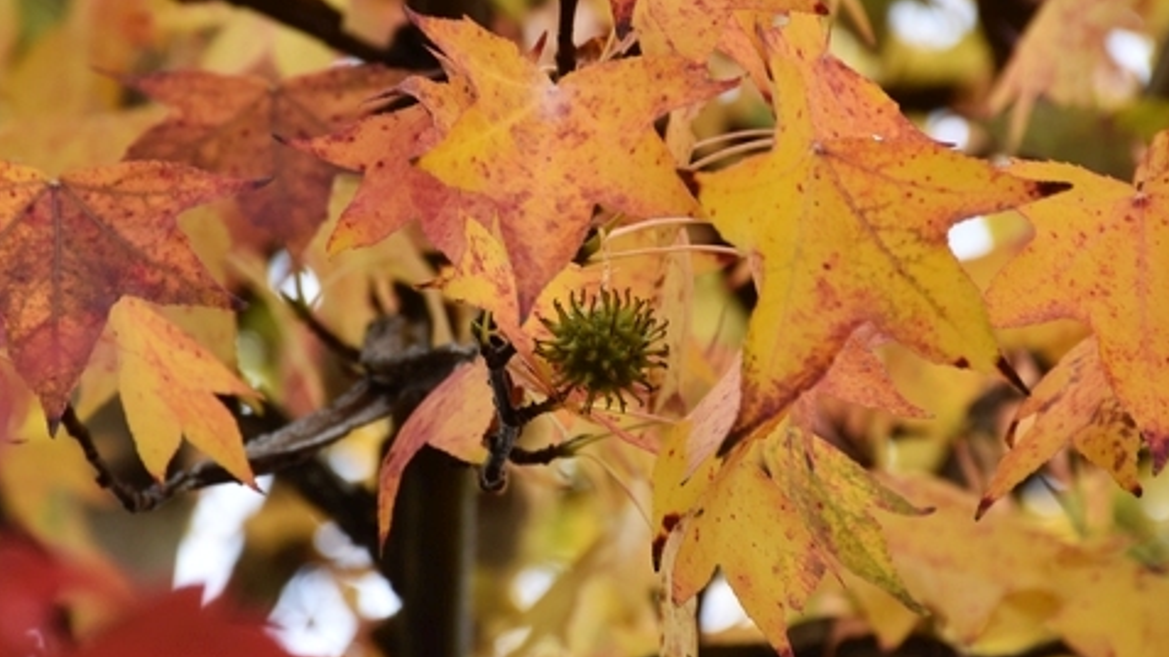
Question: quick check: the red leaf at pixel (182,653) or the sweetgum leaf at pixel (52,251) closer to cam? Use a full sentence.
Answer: From the camera's viewpoint, the closer of the red leaf at pixel (182,653) and the sweetgum leaf at pixel (52,251) is the red leaf.

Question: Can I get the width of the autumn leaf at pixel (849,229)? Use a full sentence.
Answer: The width across the autumn leaf at pixel (849,229) works out to 84 mm.

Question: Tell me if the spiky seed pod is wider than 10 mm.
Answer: yes

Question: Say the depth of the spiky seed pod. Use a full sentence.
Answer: From the look of it, the spiky seed pod is 703 mm from the camera.

